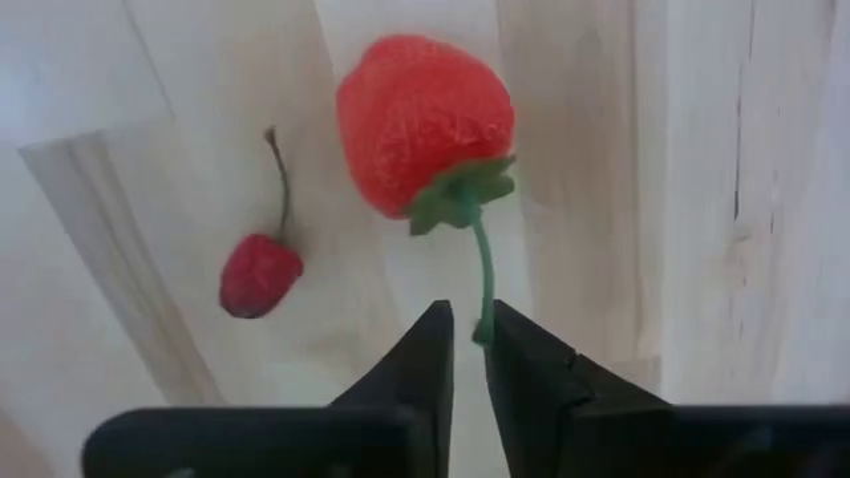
**Question:** An arm moving in from the image's left side grabs the first object it reaches horizontally. Which is it, the red strawberry seen at [423, 122] or the cherry seen at [260, 272]?
**Answer:** the cherry

**Question:** In a Ken Burns effect going from the cherry seen at [260, 272] to the red strawberry seen at [423, 122], does the view drift right or left?
**Answer:** right

